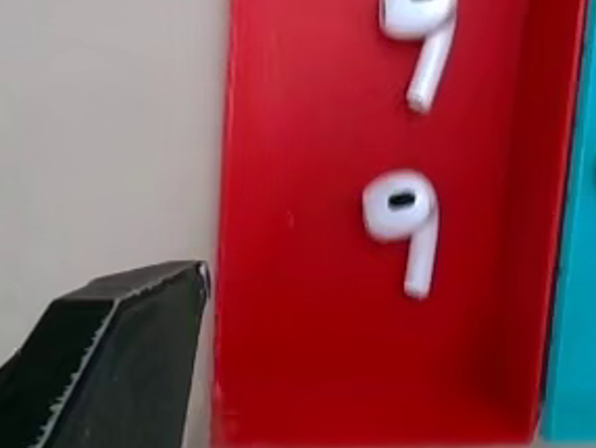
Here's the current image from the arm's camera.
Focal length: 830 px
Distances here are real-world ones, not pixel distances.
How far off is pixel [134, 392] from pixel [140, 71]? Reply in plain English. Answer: Somewhere around 12.5 cm.
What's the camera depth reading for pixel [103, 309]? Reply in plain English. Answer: 7.7 cm.
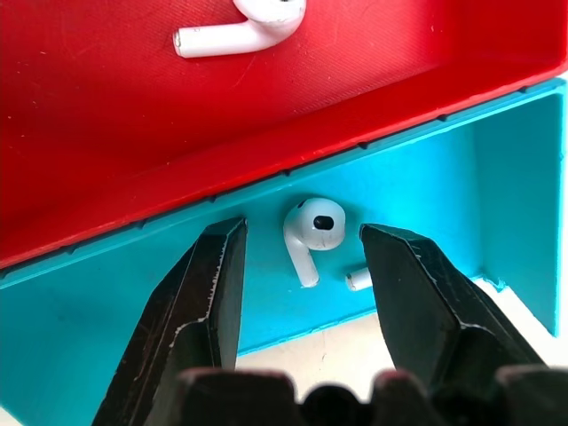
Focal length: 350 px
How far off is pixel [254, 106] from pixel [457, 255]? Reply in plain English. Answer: Somewhere around 8.4 cm.
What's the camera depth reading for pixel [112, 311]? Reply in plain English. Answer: 11.2 cm.
